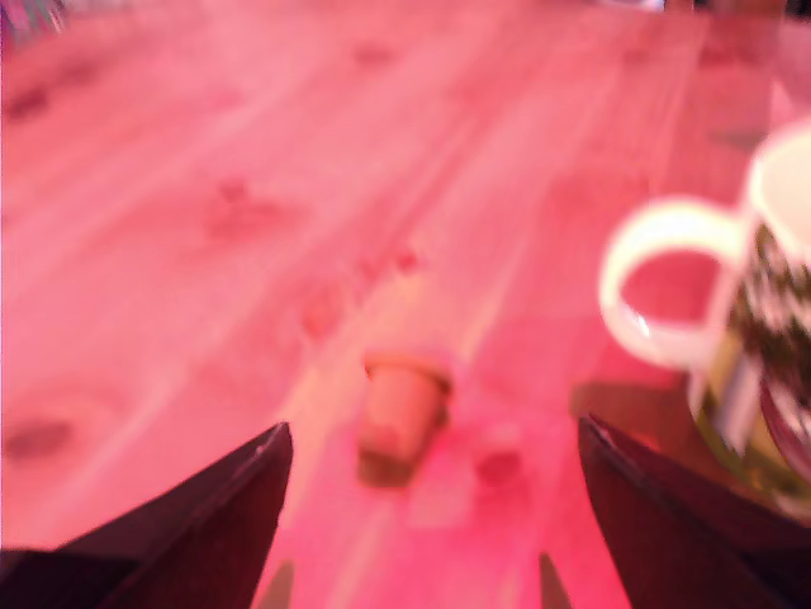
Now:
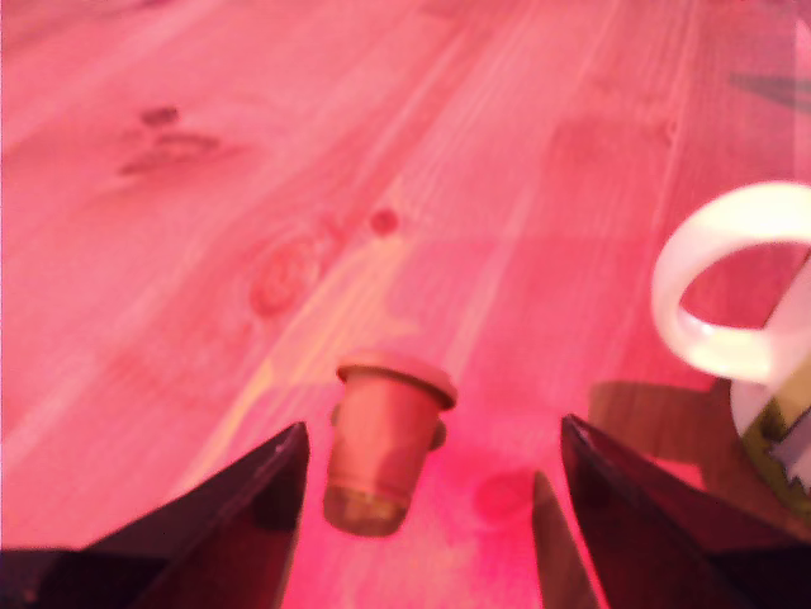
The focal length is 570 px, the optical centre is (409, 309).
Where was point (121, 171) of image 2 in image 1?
[205, 232]
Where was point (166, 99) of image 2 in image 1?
[237, 176]
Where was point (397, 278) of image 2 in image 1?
[416, 305]
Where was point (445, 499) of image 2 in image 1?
[450, 467]
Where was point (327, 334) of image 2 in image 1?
[360, 348]
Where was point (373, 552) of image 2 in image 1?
[393, 504]
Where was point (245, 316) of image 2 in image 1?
[297, 336]
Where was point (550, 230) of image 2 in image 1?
[544, 264]
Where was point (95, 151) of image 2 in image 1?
[183, 218]
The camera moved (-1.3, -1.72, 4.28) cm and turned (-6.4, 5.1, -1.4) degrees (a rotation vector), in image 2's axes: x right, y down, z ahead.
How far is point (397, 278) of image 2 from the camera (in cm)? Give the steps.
Same point in image 1: (416, 305)
Lens distortion: small
Corrected for the turn = (416, 305) rotated by (6.4, -5.1, 1.4) degrees = (366, 240)
Shift in y = 240 - 278 = -38 px
Pixels from centre = 240 - 309 = -69 px
Depth = (focal length × move down - pixels from centre × move ahead) / shift = (570 × (-1.72) - (-69) × 4.28) / (-38) = (-980.4 - (-295.32)) / (-38) = -685.08 / (-38) = 18.0 cm
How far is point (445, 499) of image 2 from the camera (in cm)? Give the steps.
Same point in image 1: (450, 467)
Lens distortion: small
Corrected for the turn = (450, 467) rotated by (6.4, -5.1, 1.4) degrees = (396, 400)
Shift in y = 400 - 499 = -99 px
Pixels from centre = 400 - 309 = 91 px
Depth = (focal length × move down - pixels from centre × move ahead) / shift = (570 × (-1.72) - 91 × 4.28) / (-99) = (-980.4 - 389.48) / (-99) = -1369.88 / (-99) = 13.8 cm
